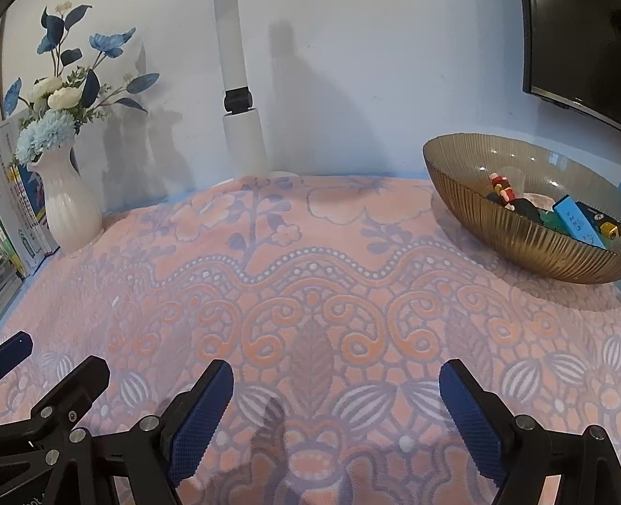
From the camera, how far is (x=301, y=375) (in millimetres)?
154

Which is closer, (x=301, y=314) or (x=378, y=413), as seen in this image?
(x=378, y=413)

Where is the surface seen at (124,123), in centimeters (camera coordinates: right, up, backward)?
(-33.1, 23.7, -38.9)

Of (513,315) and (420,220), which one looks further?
(420,220)

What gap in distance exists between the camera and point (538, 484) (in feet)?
0.102

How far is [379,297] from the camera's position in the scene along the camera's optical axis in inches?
7.74

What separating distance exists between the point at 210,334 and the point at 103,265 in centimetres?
21.5

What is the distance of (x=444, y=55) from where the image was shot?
30.0 centimetres

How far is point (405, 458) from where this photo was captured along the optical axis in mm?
105

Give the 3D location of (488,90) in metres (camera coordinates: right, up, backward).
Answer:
(0.255, 0.253, -0.315)

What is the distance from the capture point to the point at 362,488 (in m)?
0.096

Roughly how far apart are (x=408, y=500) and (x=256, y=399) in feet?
0.320

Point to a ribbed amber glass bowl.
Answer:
(535, 249)

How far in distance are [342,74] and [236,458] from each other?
428 millimetres

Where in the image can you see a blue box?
(577, 221)

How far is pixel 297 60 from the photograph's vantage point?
33.4cm

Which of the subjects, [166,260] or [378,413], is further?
[166,260]

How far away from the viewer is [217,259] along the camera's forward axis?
25.8 cm

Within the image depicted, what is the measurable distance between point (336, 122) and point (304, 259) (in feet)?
0.808
